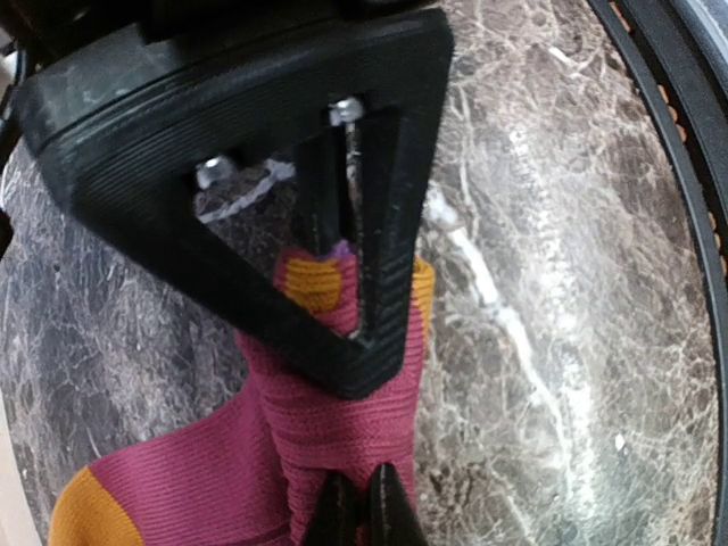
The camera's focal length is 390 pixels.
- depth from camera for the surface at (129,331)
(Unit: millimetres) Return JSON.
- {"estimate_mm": 134}
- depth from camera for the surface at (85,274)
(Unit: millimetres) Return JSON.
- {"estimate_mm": 143}
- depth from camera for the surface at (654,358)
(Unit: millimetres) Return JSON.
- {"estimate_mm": 94}
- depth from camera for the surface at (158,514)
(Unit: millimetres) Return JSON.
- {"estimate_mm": 112}
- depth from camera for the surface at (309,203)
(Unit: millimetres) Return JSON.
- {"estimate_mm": 99}
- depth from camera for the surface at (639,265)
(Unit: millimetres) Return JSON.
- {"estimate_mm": 99}
